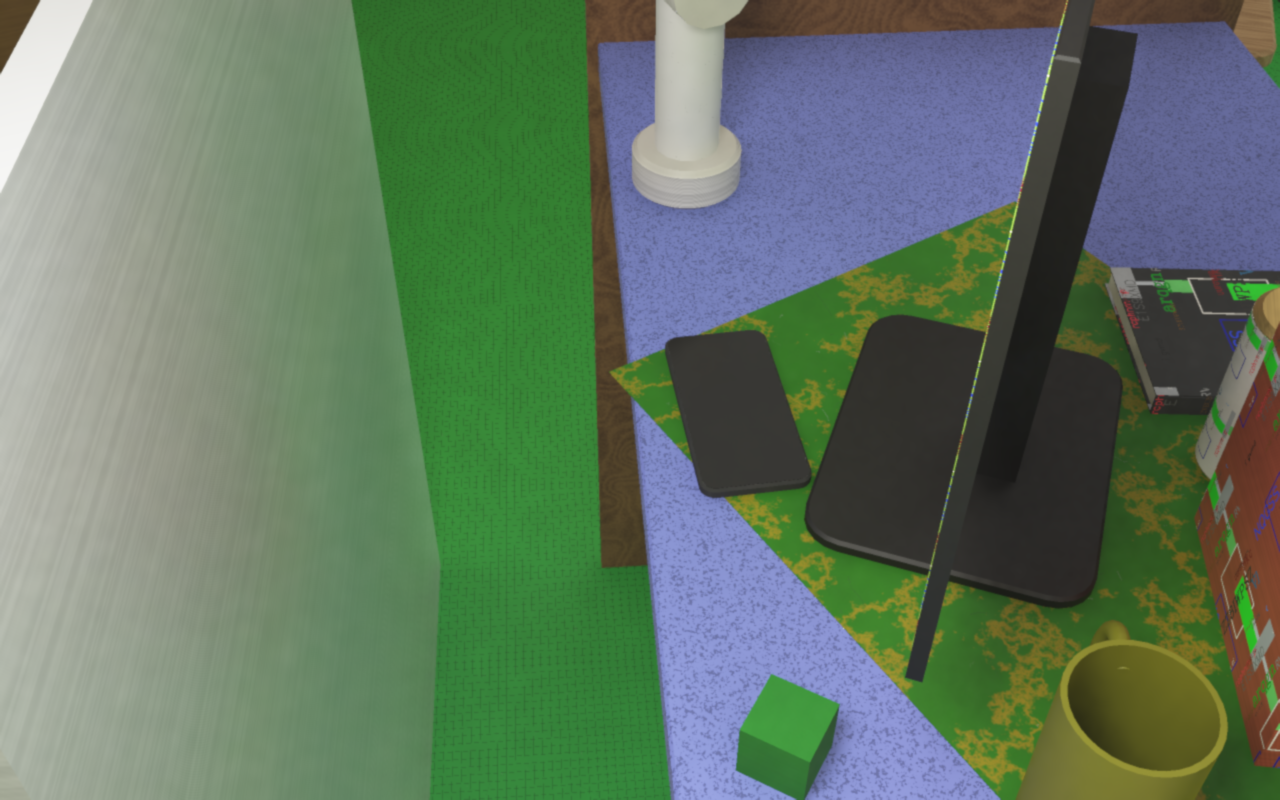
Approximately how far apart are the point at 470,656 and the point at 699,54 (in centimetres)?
91.8

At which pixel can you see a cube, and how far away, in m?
(786, 737), 0.646 m

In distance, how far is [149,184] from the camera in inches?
22.69

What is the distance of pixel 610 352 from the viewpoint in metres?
1.479

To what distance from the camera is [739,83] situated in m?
1.166

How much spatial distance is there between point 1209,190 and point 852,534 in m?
0.490

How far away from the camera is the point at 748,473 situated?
813 millimetres

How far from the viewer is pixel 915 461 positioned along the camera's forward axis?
2.686 ft

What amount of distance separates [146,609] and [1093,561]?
510mm

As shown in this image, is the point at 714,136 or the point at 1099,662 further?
the point at 714,136

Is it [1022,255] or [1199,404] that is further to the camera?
[1199,404]

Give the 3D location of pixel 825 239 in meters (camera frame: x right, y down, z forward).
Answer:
(0.140, -0.121, 1.001)

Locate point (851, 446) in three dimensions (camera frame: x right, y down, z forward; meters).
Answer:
(0.132, 0.029, 0.828)

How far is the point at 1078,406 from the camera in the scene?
0.854 m

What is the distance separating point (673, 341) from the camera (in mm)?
902

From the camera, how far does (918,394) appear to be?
33.95 inches

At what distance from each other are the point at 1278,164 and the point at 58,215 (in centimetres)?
95.1

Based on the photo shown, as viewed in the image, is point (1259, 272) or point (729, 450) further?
point (1259, 272)

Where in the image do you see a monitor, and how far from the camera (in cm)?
(931, 379), 87.3 cm
